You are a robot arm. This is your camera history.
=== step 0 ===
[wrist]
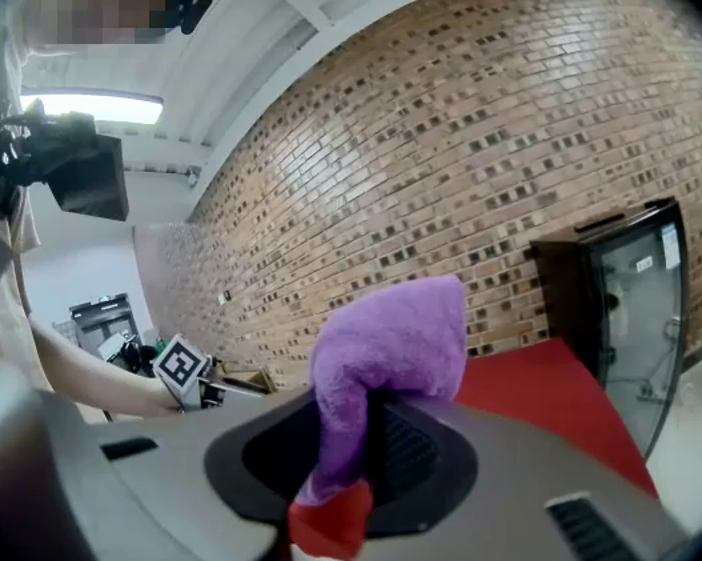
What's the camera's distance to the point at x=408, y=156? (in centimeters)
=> around 80 cm
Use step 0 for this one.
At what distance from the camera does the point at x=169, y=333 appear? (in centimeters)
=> around 340 cm
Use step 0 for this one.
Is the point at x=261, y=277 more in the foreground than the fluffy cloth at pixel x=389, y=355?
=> nope
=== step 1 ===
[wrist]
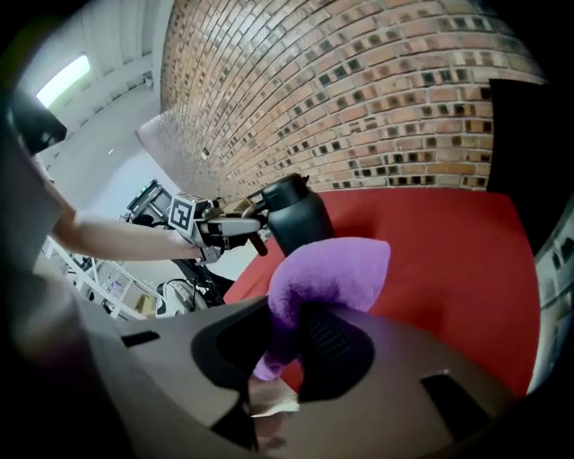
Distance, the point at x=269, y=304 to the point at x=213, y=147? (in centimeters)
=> around 163 cm
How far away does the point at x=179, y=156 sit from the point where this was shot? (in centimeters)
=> around 203 cm
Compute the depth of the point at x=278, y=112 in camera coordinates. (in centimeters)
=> around 62 cm
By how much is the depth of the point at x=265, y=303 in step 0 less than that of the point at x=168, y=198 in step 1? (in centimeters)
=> 299 cm
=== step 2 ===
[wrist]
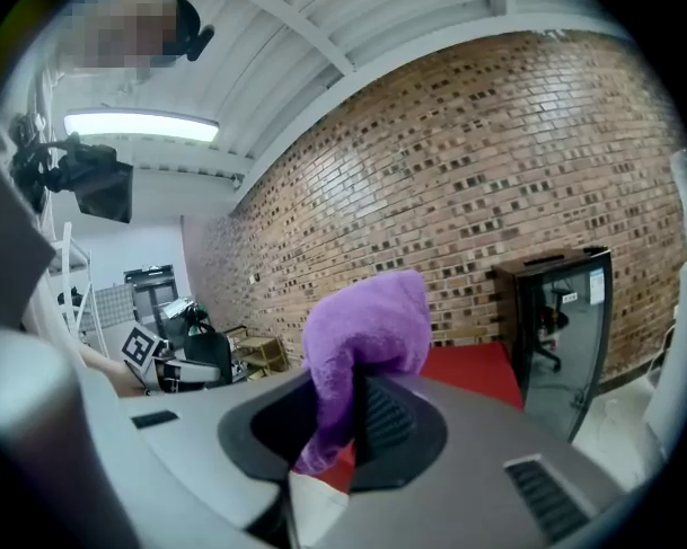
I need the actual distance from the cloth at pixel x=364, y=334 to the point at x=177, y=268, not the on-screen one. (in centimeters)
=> around 699 cm
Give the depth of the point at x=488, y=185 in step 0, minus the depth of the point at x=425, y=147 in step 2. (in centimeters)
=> -11 cm
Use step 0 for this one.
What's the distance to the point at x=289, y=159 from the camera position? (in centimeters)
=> around 109 cm
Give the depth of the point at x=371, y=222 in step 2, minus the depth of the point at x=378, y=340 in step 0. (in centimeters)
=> 96 cm
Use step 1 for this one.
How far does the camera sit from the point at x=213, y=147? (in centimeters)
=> around 122 cm
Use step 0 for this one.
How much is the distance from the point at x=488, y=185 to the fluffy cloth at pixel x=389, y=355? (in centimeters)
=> around 90 cm
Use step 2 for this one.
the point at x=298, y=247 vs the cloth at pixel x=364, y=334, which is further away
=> the point at x=298, y=247
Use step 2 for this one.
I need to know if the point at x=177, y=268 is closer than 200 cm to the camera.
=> nope
